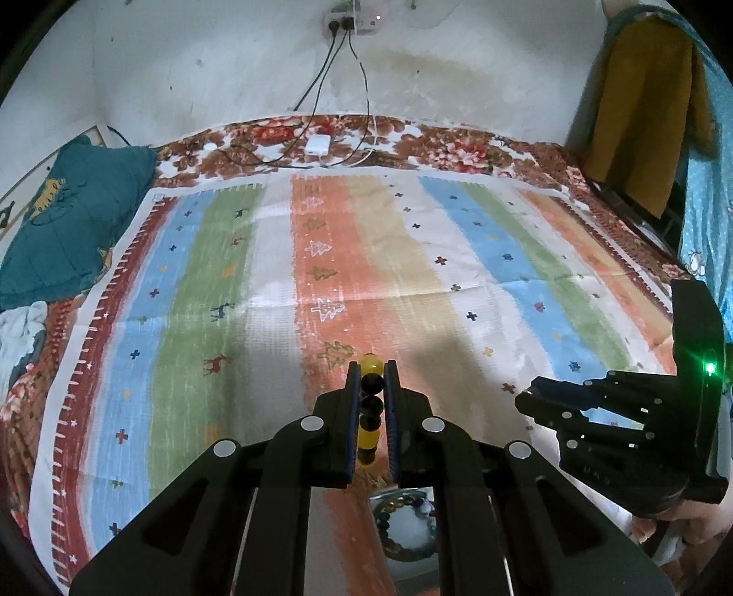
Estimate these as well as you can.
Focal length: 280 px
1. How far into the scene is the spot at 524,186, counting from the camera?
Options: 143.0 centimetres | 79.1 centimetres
79.1 centimetres
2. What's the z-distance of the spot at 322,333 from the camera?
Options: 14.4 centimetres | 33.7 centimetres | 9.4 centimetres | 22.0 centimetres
33.7 centimetres
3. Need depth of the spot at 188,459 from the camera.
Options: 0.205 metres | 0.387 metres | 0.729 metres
0.205 metres
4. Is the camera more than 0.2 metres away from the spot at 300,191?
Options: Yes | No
Yes
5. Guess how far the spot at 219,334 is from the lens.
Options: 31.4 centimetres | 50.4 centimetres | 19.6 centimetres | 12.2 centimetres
31.4 centimetres
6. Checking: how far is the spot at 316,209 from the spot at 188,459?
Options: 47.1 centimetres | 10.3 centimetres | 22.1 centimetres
47.1 centimetres
